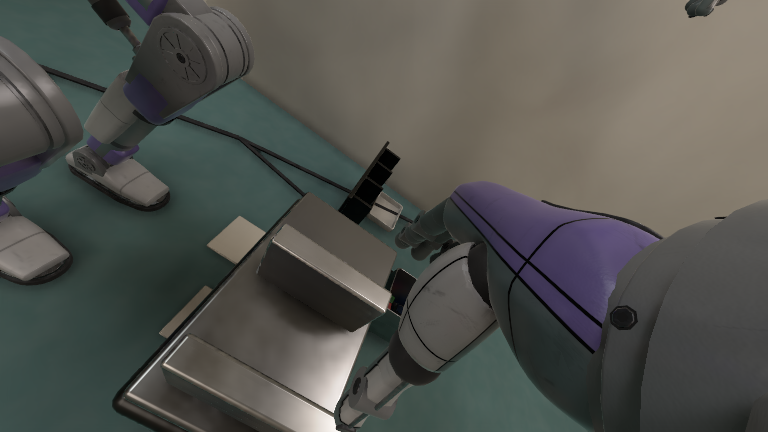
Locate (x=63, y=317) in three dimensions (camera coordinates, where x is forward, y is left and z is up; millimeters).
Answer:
(453, 530, -168)

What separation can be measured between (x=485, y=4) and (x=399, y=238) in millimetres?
720

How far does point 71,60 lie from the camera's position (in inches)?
27.56

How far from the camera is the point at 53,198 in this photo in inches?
20.89

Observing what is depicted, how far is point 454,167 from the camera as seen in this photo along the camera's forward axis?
93.7 cm

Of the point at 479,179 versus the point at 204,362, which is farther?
the point at 479,179

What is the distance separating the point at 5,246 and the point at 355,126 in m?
0.81

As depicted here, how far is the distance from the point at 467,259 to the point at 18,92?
31.1cm

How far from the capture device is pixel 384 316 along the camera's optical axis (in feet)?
2.08

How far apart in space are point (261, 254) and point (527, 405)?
3.080 ft

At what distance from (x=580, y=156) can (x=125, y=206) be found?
3.763 feet

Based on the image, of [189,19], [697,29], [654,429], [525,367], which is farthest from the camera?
[697,29]

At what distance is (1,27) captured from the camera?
656 mm

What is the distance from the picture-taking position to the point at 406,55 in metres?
0.77

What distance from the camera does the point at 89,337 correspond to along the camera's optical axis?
455 mm

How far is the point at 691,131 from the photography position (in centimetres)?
67.5

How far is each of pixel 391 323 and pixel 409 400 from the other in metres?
0.20

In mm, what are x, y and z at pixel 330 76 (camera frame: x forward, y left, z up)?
(875, 171, 445)

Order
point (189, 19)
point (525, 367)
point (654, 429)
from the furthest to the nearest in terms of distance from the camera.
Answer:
point (189, 19) > point (525, 367) > point (654, 429)

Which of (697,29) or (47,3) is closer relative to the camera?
(697,29)

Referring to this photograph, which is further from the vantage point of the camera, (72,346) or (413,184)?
(413,184)

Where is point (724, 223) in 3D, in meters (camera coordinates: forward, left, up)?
(0.040, -0.050, -0.001)

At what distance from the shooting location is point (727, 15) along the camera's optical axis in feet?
1.78
